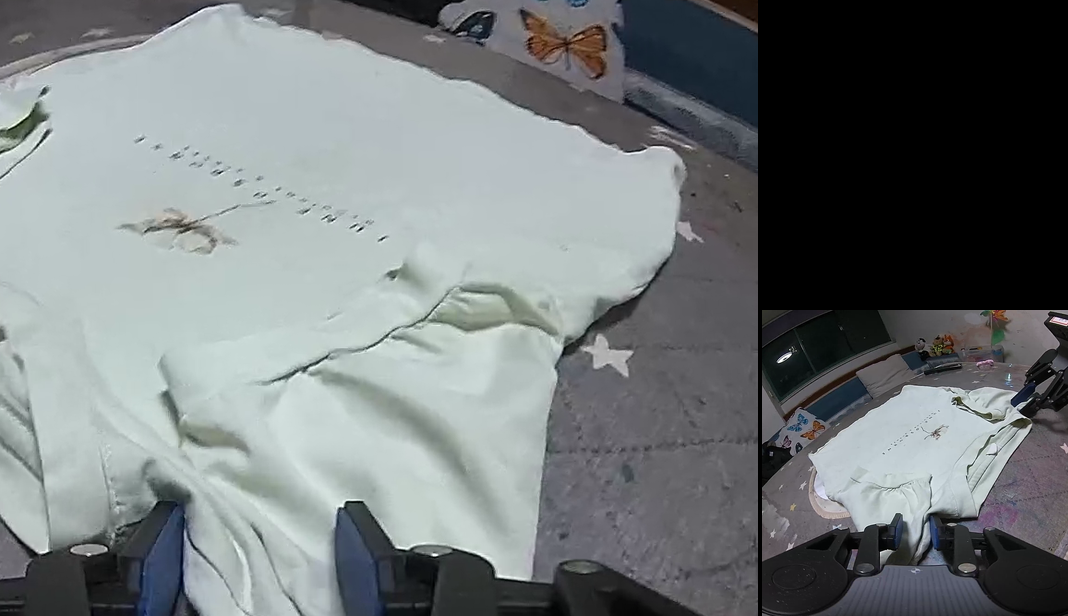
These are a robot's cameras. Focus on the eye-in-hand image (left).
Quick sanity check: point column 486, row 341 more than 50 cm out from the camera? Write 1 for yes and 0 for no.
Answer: 0
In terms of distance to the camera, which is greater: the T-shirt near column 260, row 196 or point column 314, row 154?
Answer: Point column 314, row 154.
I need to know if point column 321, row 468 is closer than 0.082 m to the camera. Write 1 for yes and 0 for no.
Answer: 0
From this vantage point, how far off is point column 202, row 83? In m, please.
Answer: Roughly 0.412 m.
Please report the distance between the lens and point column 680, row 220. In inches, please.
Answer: Roughly 15.6 in.
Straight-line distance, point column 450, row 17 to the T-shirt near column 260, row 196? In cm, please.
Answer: Roughly 143.4 cm.
